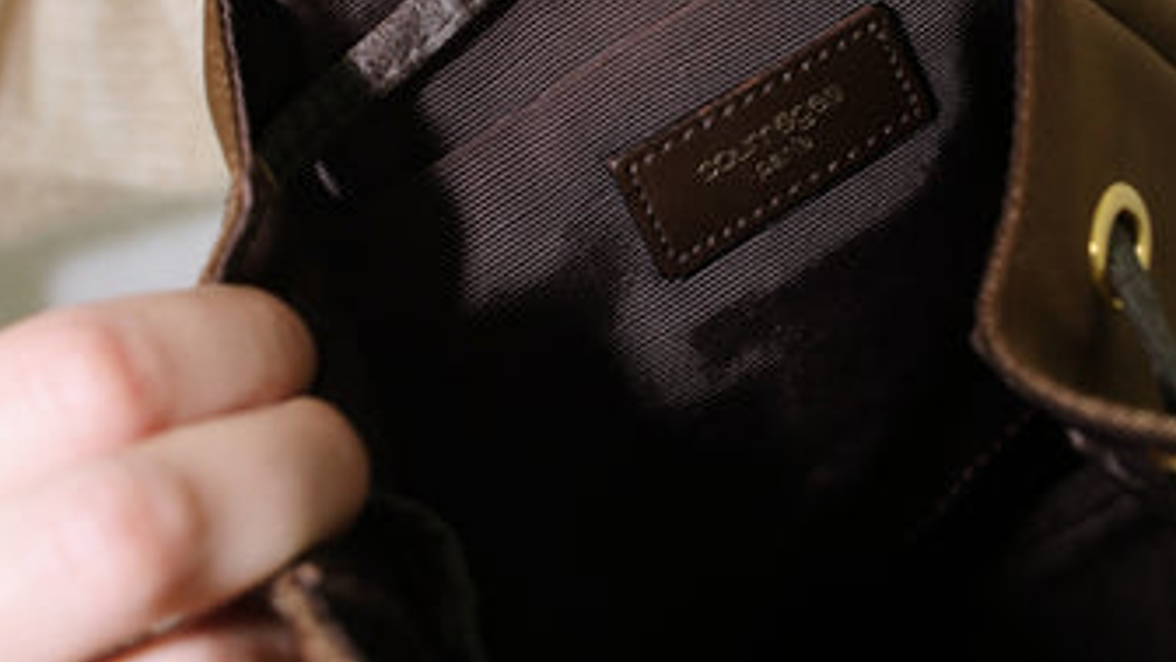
Depth of point [232, 390] from the viewer? A rough figure will do. Reply in plain English.
The depth of point [232, 390] is 324mm.
Give me the depth of point [925, 299]. A rough figure will do. Reply in plain English.
The camera is separated from point [925, 299] by 413mm.
Taking point [264, 373] as the reference, how far behind it is point [908, 145] in depth? A rough figure will do. Reply in plain English.
Relative to point [264, 373], point [908, 145] is further back by 82mm.
What's the camera's distance to the leather brand label seen at [775, 141]? A rough figure will do. Reply in plain English.
Seen from the camera, the leather brand label seen at [775, 141] lies at a depth of 397mm.
How long would a straight line from the leather brand label seen at [775, 141] to point [925, 299] be? A rough figure will do. Reply in plain English.
Straight-line distance, the leather brand label seen at [775, 141] to point [925, 299]: 43mm.
